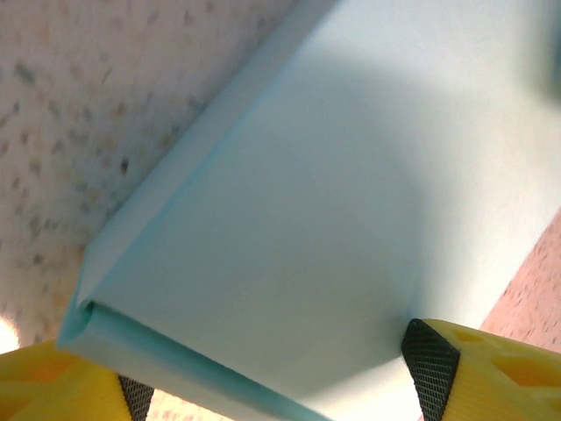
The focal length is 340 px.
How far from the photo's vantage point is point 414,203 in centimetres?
9.1

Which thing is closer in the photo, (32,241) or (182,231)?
(182,231)

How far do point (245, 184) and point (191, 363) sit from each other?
40mm

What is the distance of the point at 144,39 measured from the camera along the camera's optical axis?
8.8 centimetres

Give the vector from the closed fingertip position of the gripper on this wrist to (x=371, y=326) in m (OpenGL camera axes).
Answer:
(0.024, 0.002, 0.000)

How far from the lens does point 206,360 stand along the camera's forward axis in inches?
2.95

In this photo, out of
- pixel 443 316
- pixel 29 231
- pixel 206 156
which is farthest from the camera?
pixel 443 316

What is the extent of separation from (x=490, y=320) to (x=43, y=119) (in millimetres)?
218

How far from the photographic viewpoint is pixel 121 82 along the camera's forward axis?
0.088 m

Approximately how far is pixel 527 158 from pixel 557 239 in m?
0.122

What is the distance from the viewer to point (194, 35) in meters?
0.092

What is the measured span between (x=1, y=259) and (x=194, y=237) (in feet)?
0.186

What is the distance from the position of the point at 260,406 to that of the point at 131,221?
0.177 feet

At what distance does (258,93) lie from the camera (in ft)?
0.227

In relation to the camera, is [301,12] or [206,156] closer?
[206,156]

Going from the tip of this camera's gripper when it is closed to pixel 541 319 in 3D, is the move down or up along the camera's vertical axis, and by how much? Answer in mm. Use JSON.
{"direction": "down", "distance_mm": 34}

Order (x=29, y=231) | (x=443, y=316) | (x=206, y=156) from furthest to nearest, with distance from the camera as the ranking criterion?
(x=443, y=316)
(x=29, y=231)
(x=206, y=156)

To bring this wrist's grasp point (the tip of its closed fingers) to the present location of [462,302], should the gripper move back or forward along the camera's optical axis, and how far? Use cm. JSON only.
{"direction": "forward", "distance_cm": 1.8}

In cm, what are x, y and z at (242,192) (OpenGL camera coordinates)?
(-0.8, 0.4, -6.9)

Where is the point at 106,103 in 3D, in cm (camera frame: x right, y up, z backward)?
(-4.5, 2.7, -8.7)

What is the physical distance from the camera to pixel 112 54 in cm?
8.5

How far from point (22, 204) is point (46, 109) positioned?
2.4cm

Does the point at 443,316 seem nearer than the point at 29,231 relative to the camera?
No

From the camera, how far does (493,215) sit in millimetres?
110

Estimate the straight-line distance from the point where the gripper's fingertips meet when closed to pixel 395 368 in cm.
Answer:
3.7

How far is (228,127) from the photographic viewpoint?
0.068m

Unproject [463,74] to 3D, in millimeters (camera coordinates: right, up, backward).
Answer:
(49, 36, -90)
